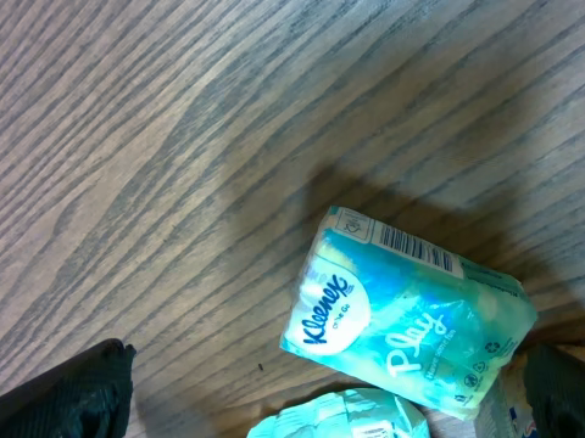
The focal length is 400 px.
how much further forward from fingertips to the mint-green crinkled plastic packet at column 410, row 318
Use inches. 1.2
From the jaws, how far left or right is the mint-green crinkled plastic packet at column 410, row 318 in inches? Count right as positive. 0.9
